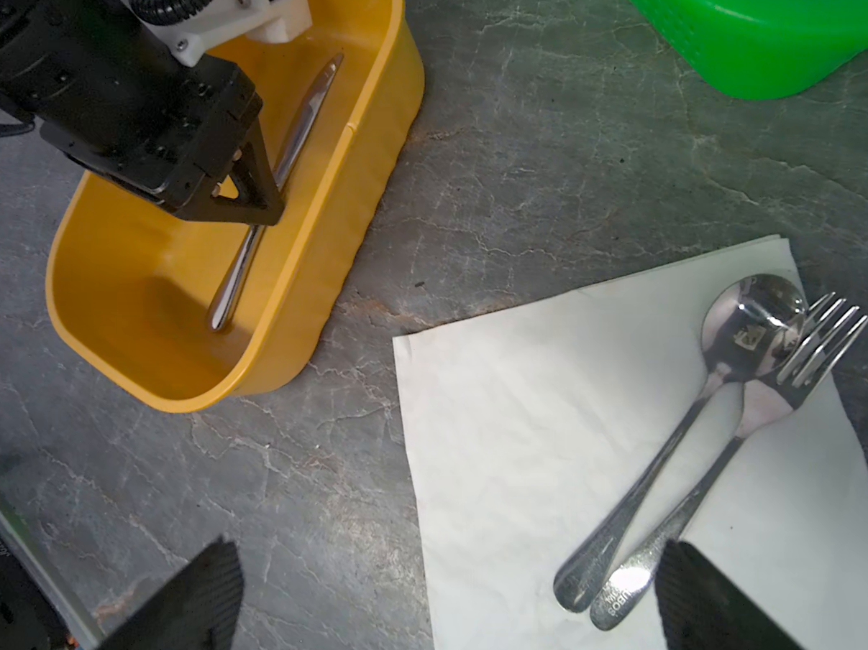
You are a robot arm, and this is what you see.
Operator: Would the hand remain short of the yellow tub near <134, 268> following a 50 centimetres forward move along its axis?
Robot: no
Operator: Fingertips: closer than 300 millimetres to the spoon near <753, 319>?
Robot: yes
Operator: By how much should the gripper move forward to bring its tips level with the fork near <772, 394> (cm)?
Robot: To be level with the fork near <772, 394>, the gripper must still advance 10.5 centimetres.
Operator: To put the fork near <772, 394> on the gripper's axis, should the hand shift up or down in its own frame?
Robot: In the gripper's frame, the vertical direction toward the fork near <772, 394> is down.
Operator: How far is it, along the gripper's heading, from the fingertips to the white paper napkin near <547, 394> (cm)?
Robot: In the pointing direction, the distance still to close between the jaws and the white paper napkin near <547, 394> is 13.0 centimetres.
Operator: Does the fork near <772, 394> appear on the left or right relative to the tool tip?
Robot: The fork near <772, 394> is positioned to the gripper's right.
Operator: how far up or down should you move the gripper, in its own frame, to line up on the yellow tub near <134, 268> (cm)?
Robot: The up/down move of the end effector in its own frame that lines it up with the yellow tub near <134, 268> is 4.4 centimetres down.
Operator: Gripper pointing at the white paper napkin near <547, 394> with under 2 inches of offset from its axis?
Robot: no
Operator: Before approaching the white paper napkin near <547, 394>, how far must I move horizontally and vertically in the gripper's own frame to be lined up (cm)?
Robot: The alignment correction needed for the white paper napkin near <547, 394> in the gripper's frame is 5.2 centimetres to the right and 6.1 centimetres down.
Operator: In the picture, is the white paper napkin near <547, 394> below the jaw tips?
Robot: No.
